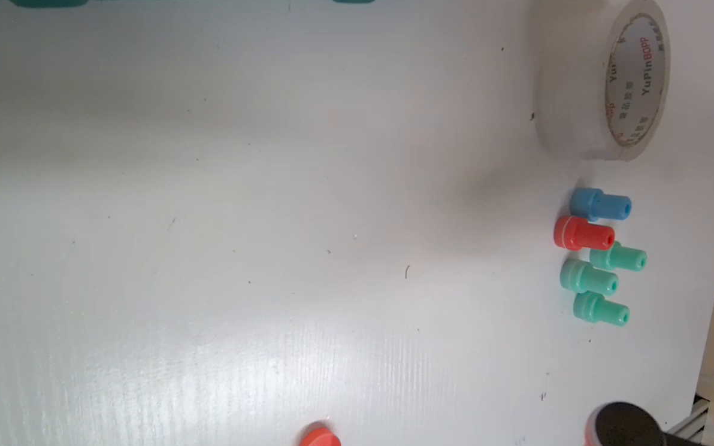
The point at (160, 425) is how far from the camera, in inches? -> 7.1 inches
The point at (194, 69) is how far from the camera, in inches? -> 6.9 inches
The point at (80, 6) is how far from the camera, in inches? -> 5.9 inches
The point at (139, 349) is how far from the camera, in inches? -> 6.8 inches
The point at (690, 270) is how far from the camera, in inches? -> 20.2 inches
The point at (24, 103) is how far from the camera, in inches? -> 5.7 inches
